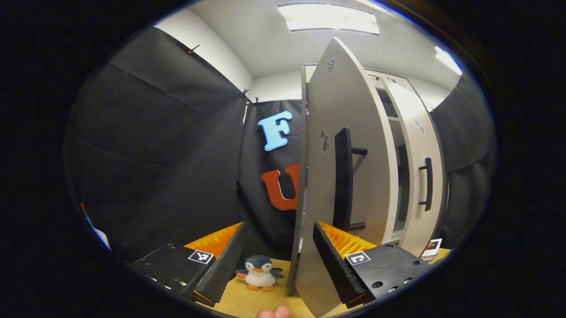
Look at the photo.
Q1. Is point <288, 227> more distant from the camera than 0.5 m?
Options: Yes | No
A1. Yes

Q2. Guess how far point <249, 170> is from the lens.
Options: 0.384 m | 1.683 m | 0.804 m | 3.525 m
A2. 0.804 m

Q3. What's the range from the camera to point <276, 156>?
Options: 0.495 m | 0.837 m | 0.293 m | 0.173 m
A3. 0.837 m

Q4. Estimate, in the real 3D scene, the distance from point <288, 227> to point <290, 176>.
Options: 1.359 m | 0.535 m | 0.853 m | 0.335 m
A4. 0.335 m

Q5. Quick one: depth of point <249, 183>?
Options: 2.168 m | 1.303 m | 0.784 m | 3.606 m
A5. 0.784 m

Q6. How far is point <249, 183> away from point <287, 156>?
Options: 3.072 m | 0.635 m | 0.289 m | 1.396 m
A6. 0.289 m

